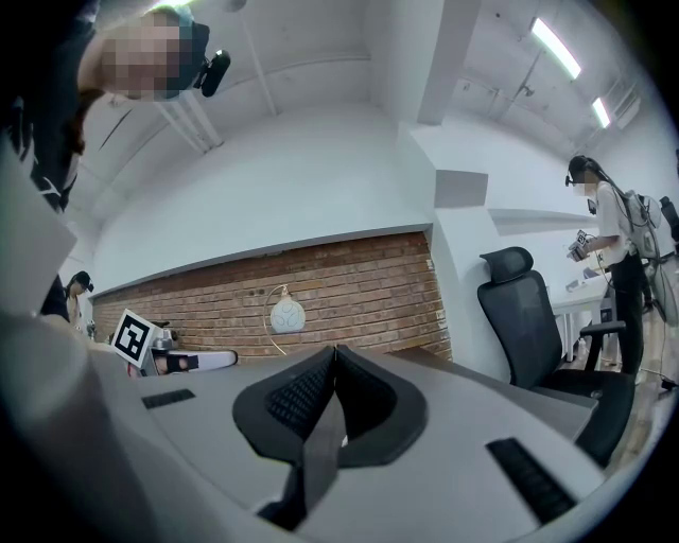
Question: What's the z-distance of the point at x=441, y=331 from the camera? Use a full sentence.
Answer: From the viewpoint of this photo, the point at x=441, y=331 is 803 mm away.

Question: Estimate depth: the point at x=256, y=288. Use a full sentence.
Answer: The distance from the camera to the point at x=256, y=288 comes out to 945 mm.

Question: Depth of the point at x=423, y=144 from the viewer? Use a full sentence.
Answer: The point at x=423, y=144 lies at roughly 746 mm from the camera.

